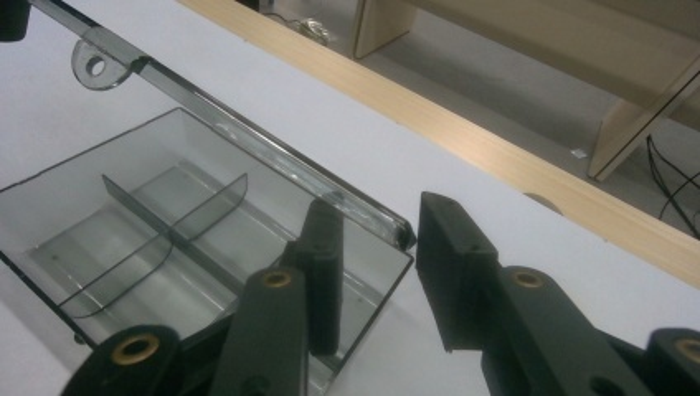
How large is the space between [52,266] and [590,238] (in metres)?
0.373

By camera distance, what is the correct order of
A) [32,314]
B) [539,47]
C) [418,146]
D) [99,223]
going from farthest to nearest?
[539,47] → [418,146] → [99,223] → [32,314]

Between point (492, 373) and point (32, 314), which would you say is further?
point (32, 314)

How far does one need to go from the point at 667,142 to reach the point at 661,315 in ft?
6.917

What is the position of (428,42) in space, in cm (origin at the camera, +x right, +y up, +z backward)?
(47.1, 93.2, -213.8)

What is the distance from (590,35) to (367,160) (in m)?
1.396

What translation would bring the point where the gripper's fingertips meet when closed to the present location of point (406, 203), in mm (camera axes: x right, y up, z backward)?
(36, 2, -167)

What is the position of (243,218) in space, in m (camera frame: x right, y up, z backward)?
(-0.071, -0.014, -0.240)

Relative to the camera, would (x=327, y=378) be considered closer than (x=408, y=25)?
Yes

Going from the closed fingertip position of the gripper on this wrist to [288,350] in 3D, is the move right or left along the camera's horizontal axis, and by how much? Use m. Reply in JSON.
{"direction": "left", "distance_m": 0.018}

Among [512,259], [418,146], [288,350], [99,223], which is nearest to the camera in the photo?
[288,350]

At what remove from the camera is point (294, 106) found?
1.103ft

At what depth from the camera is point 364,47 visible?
1795 mm

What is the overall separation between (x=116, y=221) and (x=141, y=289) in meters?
0.053

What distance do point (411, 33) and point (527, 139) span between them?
3.268 feet

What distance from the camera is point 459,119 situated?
16.12 inches

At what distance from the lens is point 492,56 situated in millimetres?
2167

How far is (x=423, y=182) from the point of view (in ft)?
0.981

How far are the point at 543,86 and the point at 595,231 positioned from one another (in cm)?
203.9

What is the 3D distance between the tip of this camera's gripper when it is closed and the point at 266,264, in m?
0.128

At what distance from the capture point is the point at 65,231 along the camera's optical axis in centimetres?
21.3

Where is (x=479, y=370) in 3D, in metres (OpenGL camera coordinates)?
(0.074, -0.098, -0.203)

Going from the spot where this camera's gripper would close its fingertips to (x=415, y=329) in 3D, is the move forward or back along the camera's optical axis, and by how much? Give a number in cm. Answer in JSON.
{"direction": "forward", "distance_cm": 10.0}

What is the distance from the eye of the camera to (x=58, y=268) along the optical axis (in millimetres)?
198

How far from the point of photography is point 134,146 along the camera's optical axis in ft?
0.722

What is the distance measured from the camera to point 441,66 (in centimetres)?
196.3

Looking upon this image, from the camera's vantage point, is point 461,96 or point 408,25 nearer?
point 461,96
